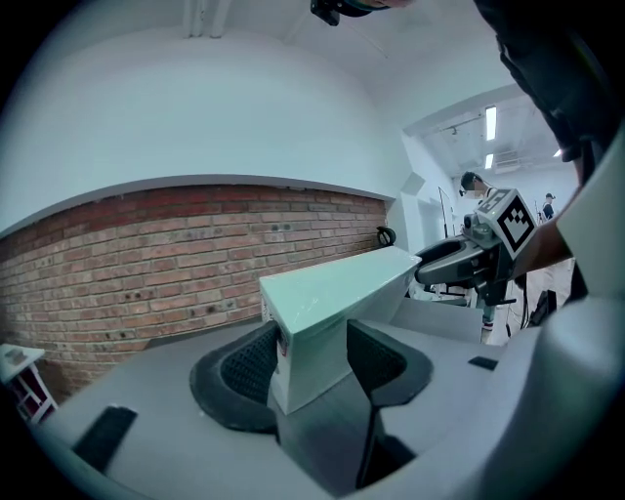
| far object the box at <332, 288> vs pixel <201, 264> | Pixel <201, 264> |
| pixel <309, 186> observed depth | 822 mm |
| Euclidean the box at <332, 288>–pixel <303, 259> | 764 mm |
